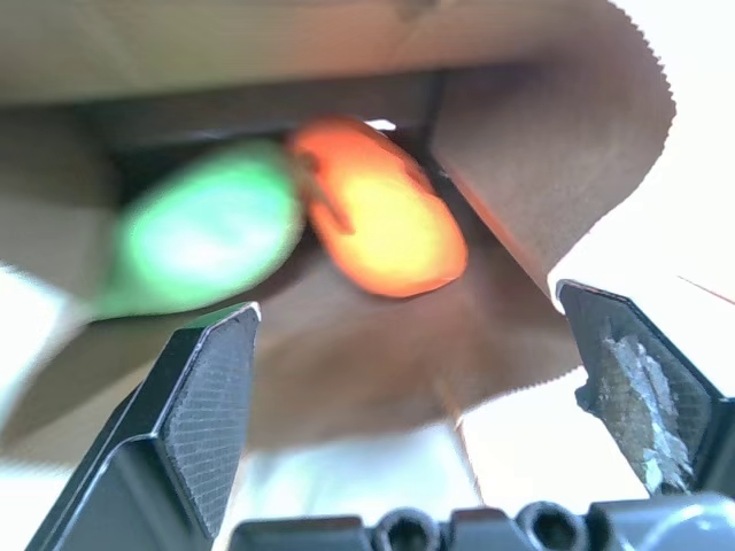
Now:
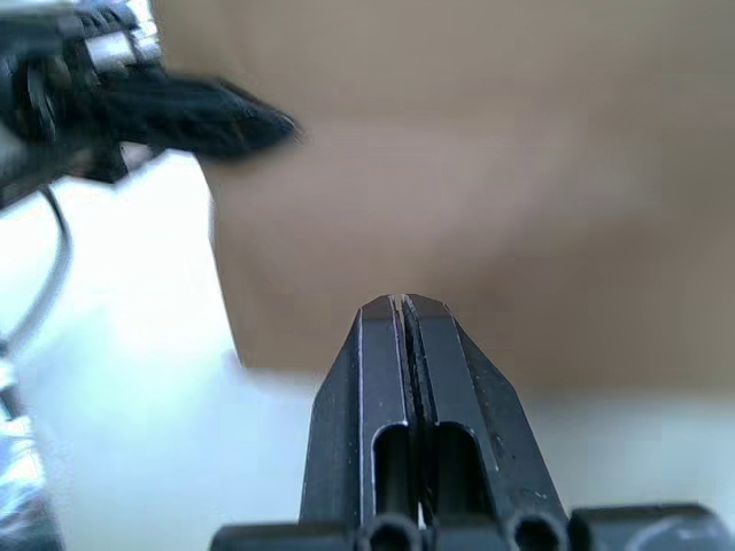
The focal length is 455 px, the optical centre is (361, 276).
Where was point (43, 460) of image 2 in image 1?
out of view
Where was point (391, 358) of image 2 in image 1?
moved
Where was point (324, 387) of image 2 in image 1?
on the gripper
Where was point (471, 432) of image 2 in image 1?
on the gripper
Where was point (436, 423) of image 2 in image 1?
on the gripper
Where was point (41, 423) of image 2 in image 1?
out of view
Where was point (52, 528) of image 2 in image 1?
out of view
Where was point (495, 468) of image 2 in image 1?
on the gripper
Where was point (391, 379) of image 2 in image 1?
moved
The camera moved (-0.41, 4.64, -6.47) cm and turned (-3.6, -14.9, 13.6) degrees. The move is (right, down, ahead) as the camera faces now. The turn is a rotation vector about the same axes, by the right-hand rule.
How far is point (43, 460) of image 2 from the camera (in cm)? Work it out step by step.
Match in image 1: out of view, so can't triangulate
Depth ≈ 22.7 cm
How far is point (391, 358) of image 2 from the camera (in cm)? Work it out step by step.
Match in image 1: it moved, so can't triangulate
Depth ≈ 7.1 cm
